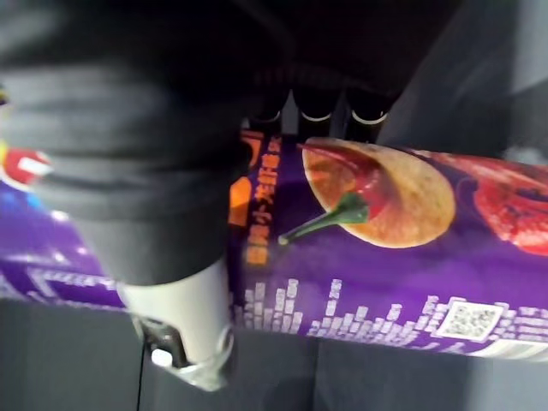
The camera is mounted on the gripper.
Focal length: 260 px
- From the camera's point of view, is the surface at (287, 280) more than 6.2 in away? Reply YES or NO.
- NO
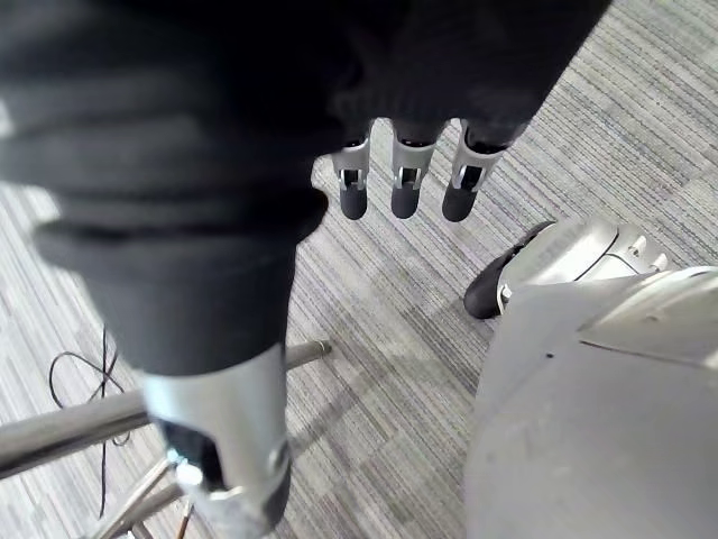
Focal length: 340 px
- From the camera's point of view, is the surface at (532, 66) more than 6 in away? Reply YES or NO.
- NO
